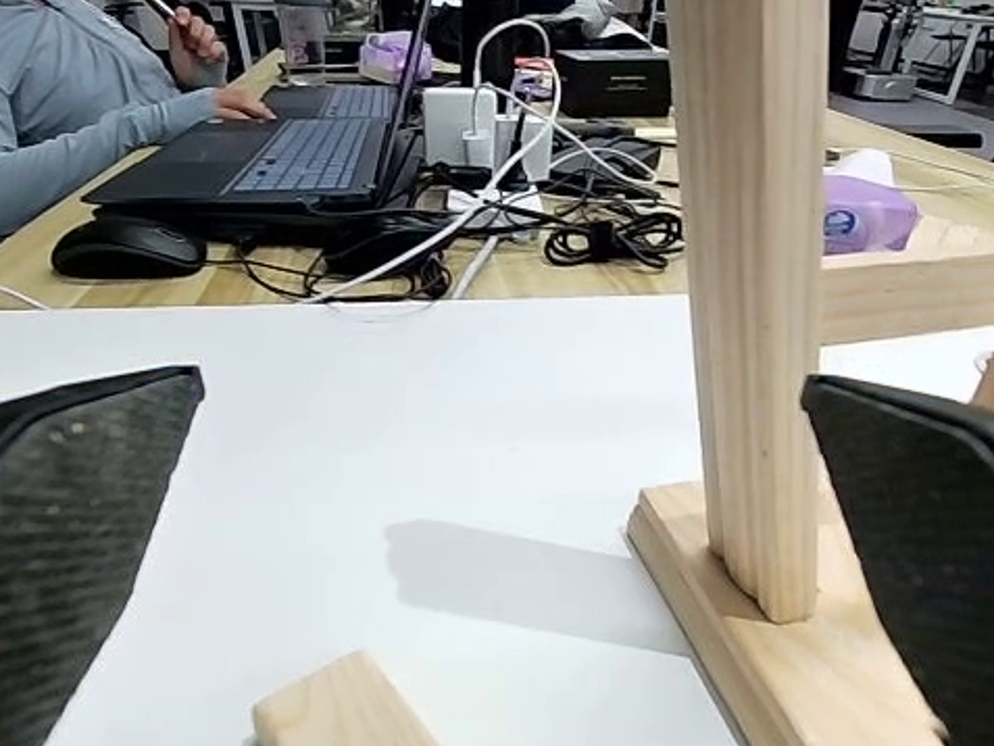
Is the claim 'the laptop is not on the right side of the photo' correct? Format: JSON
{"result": "yes"}
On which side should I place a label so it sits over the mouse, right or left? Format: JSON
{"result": "left"}
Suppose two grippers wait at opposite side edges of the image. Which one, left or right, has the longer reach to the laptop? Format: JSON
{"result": "right"}
